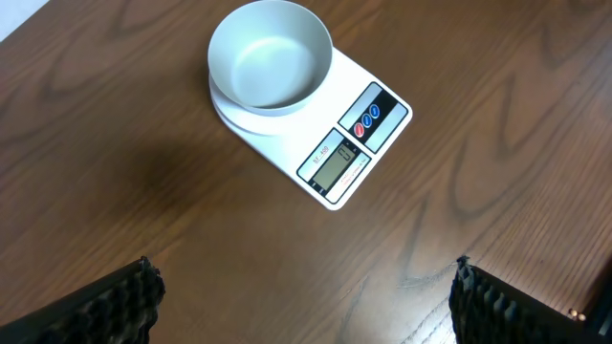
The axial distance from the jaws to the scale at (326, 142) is 251 millimeters.
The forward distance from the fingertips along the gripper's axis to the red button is 263 millimeters.
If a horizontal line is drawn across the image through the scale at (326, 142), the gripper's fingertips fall below it.
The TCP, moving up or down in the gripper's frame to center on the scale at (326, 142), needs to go 50 millimeters down.
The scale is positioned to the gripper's right.
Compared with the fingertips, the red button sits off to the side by 58 millimeters to the right.
